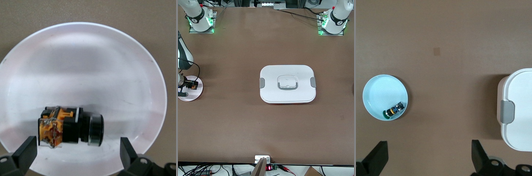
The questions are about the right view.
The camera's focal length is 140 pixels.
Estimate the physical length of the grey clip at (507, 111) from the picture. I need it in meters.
Looks like 0.065 meters.

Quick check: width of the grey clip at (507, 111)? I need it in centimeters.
About 3.7 centimeters.

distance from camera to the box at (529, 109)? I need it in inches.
The depth is 15.1 inches.

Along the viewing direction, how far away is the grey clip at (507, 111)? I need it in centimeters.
The depth is 38.6 centimeters.

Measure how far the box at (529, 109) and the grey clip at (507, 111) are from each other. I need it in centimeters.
Looks like 6.2 centimeters.

